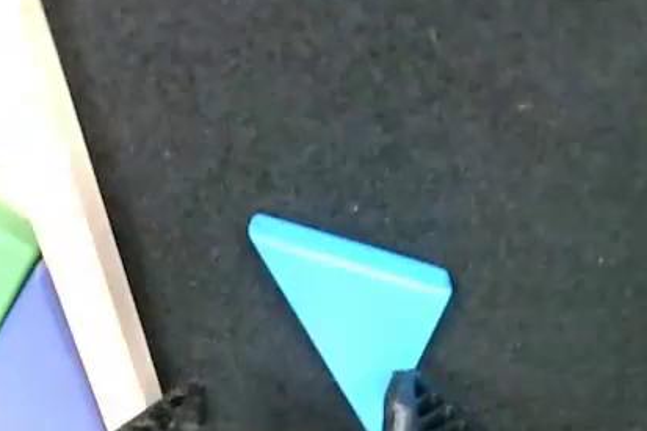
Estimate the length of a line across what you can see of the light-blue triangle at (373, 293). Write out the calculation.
Real size ≈ 2.5 cm
Opposite edges: (308, 332), (422, 264)
Apparent size = √((422 - 308)² + (332 - 264)²) = 133 px
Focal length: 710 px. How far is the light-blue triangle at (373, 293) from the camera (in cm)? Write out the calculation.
Depth = focal length × real size / apparent size = 710 × 2.5 / 133 = 13.3 cm
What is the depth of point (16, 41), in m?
0.112
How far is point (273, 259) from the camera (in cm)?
12.8
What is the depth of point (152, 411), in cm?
12.0
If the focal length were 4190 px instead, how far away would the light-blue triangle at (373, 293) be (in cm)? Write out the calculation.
Depth = focal length × real size / apparent size = 4190 × 2.5 / 133 = 78.8 cm
